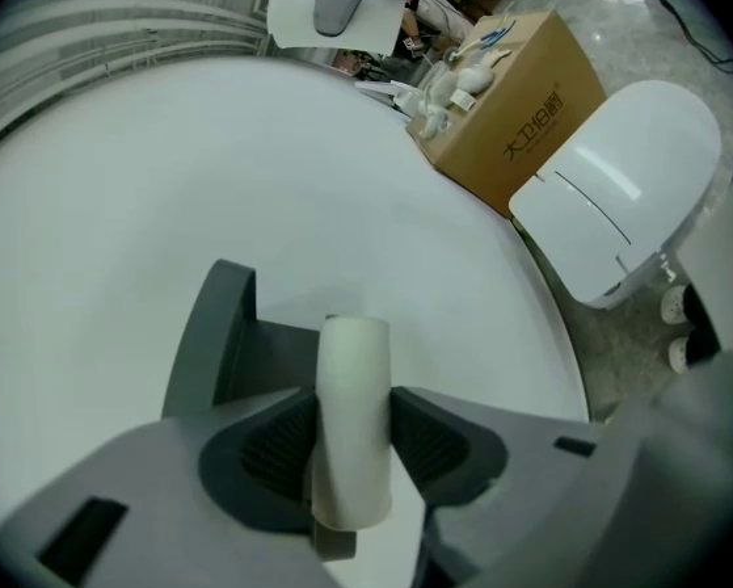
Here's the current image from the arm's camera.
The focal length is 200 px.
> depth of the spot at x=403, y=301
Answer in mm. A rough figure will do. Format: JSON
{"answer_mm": 266}
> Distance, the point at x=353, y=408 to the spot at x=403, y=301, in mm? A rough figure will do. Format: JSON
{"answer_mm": 191}
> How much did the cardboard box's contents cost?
The photo doesn't show what the contents cost, so I can't tell.
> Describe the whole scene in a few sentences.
A gripper with dark padded fingers holds a white cylinder upright above a white round surface, with a dark grey bracket-like piece just behind it. To the upper right are a cardboard box with Chinese characters on its side and white items on top, and a white toilet on a grey floor. Part of someone's dark clothing and light shoes shows at the right edge.
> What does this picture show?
It shows a gripper holding a white cylinder over a white surface, with a toilet and a cardboard box in the background.
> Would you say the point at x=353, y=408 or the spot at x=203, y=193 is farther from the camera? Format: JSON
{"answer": "spot at x=203, y=193"}
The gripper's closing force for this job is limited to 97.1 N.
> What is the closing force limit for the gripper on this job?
The closing force limit is 97.1 N.
